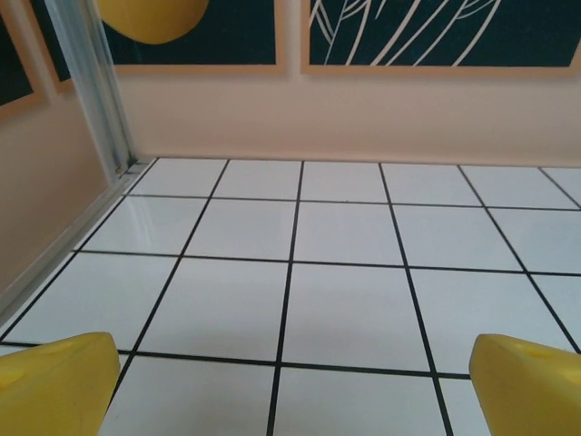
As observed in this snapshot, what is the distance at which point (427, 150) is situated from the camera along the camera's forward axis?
0.493 m

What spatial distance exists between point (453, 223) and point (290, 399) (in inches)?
9.46

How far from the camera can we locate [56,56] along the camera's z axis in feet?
1.368

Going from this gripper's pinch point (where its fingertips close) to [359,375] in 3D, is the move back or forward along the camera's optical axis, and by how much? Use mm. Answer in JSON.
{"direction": "forward", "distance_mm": 133}

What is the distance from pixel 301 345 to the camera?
24.5 centimetres

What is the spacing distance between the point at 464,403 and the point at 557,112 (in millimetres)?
415

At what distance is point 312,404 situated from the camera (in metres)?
0.212

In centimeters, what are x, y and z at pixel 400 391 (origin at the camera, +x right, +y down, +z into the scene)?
(6.8, 10.4, 21.8)

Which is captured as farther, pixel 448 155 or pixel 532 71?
pixel 448 155

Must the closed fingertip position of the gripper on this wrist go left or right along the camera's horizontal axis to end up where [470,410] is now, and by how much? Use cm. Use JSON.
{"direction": "right", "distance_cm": 10.5}

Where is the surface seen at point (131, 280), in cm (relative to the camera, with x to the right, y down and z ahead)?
(-13.2, 5.1, 30.0)

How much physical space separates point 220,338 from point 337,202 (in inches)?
7.96

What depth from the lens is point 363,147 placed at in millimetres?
500

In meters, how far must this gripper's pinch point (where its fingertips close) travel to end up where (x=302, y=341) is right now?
0.162

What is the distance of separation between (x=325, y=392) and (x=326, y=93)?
366 millimetres

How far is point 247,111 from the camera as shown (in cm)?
48.7

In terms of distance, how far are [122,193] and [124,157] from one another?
0.132 meters

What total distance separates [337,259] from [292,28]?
0.943 ft

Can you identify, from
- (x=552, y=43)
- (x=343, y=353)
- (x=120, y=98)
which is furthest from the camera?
(x=120, y=98)

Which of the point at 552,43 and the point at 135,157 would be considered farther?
the point at 135,157

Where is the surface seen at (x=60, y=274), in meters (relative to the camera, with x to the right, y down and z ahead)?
(-0.197, 0.047, 0.307)

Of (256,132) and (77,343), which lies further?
(256,132)

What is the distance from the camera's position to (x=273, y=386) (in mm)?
222

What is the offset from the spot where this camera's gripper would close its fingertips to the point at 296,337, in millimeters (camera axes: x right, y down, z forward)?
(4, 48, 157)

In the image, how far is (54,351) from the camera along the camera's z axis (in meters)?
0.080

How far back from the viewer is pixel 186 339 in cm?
25.1

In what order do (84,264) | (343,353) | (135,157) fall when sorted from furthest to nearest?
1. (135,157)
2. (84,264)
3. (343,353)
